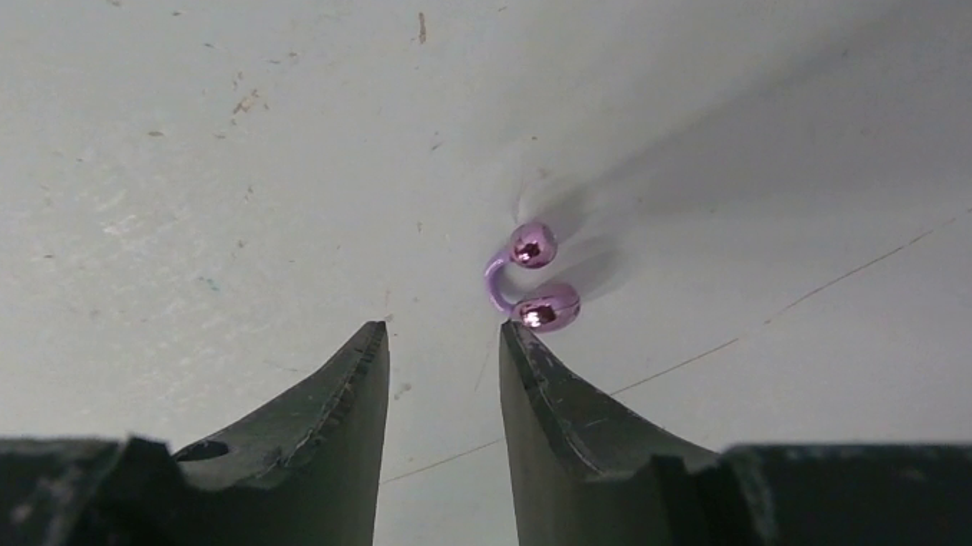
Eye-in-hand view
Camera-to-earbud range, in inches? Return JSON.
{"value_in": 7.0}
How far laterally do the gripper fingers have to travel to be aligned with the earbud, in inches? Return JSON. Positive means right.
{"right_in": 1.2}
